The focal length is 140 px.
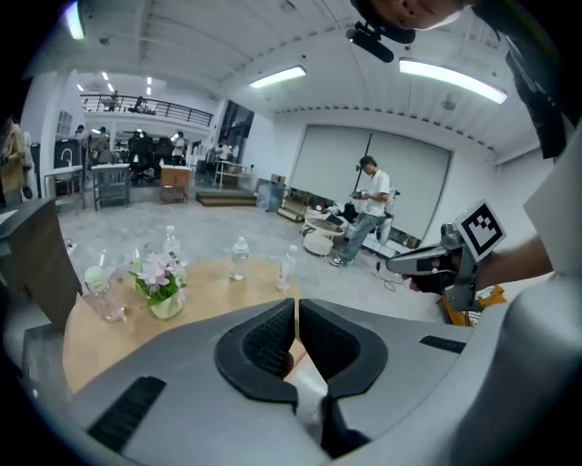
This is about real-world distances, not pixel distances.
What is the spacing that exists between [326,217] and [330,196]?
2.229 feet

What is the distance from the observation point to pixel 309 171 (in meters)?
3.37

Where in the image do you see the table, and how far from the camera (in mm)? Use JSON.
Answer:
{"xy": [204, 295], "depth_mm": 451}

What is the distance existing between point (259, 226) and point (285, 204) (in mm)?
1429

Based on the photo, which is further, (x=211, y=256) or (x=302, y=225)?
(x=302, y=225)

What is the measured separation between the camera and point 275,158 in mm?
3670

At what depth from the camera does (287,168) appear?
138.93 inches

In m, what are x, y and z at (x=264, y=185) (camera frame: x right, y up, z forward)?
(-0.779, 1.209, 3.373)

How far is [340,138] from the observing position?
9.136ft

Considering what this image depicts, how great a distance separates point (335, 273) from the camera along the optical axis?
5.517 feet

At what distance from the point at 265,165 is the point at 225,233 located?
2.90 m

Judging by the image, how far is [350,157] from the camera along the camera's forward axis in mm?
2772

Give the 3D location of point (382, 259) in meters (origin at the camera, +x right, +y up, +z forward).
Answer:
(1.813, -0.565, 2.564)

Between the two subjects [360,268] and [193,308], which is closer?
[193,308]

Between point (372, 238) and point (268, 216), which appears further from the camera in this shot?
point (268, 216)

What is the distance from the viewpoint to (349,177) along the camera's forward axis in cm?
289.2

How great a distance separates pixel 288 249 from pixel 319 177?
7.209 feet

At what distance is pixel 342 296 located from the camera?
1.31m
